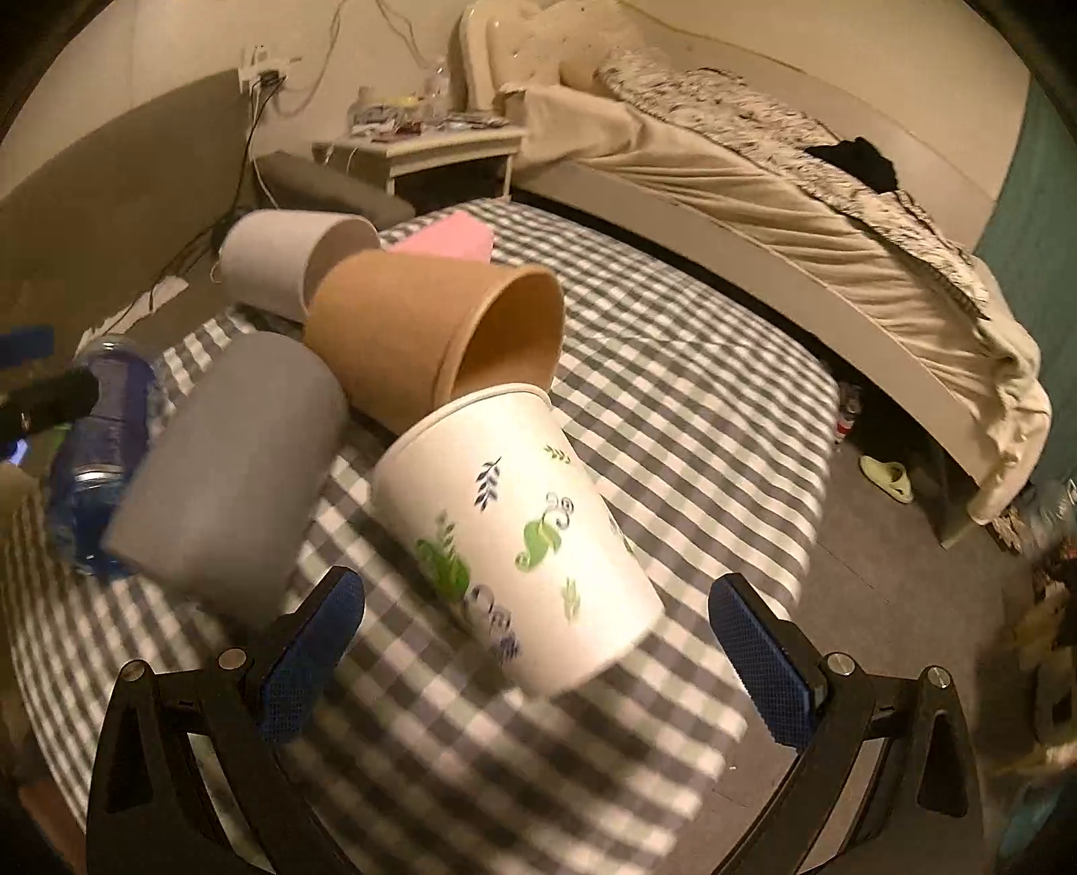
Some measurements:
Query: Which is further into the scene, the white cup at (x=488, y=493) or the brown paper cup at (x=412, y=332)?
a) the white cup b) the brown paper cup
Result: b
Query: How far is the white cup at (x=488, y=493) located from the brown paper cup at (x=412, y=332)?
a) 21.5 cm b) 6.1 cm c) 11.4 cm
Result: b
Query: how wide would u say the white cup at (x=488, y=493) is
a) 5.5 cm b) 1.3 cm c) 2.6 cm d) 11.5 cm
Result: a
